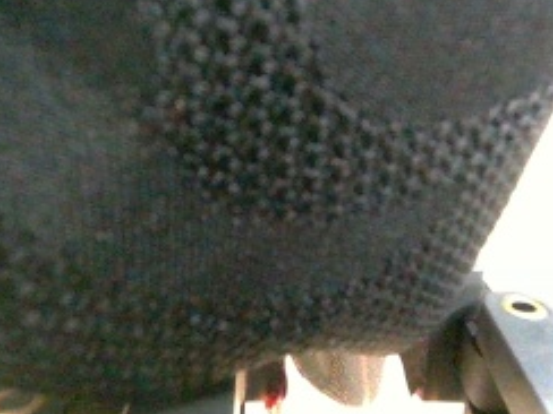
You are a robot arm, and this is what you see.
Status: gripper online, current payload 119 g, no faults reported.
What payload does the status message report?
119 g
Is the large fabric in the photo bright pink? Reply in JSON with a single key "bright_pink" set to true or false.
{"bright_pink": false}
What is the depth value of the cloth at (x=202, y=145)?
The depth is 5 centimetres.
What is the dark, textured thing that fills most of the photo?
It is a piece of dark knitted or woven fabric.
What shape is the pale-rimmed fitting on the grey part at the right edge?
It is round, like a small ring.
